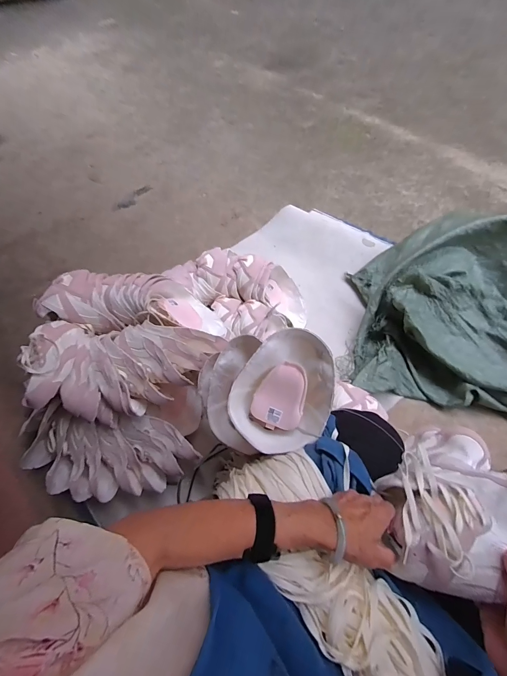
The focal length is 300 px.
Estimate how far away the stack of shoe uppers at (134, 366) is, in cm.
68.8
